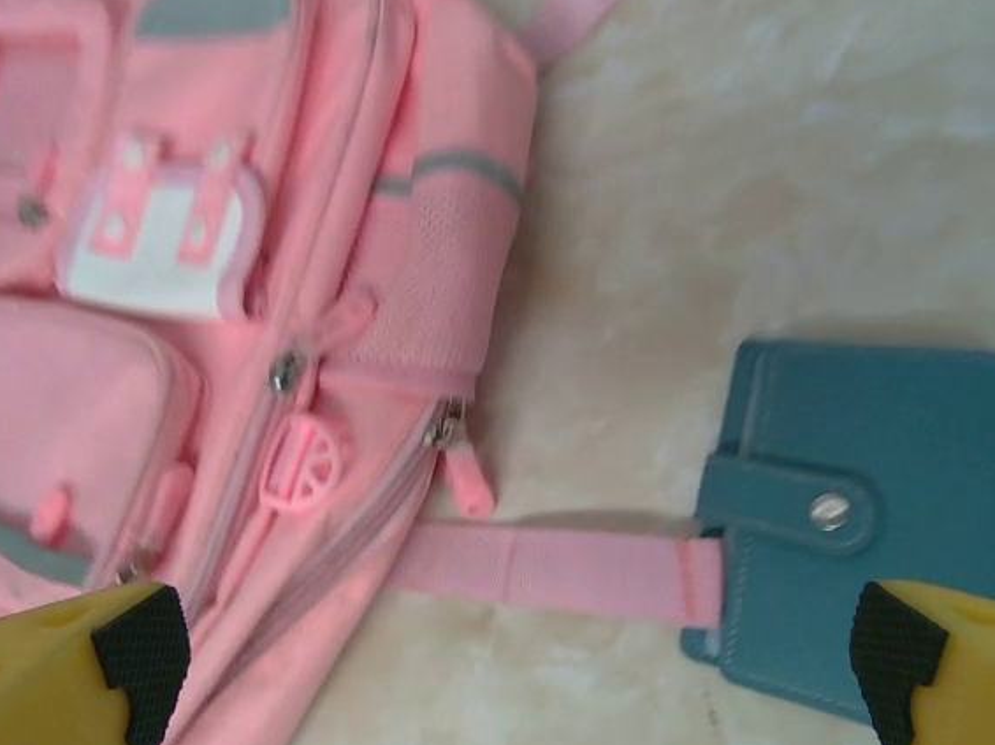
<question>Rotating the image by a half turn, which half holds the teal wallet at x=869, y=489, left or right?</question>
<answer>Left.</answer>
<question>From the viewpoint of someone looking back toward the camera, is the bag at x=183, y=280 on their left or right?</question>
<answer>Right.</answer>
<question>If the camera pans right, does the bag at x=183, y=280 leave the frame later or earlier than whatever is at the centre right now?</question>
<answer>Earlier.</answer>
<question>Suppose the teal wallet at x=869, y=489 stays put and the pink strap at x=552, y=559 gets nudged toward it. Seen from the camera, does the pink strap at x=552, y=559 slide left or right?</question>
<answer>Right.</answer>
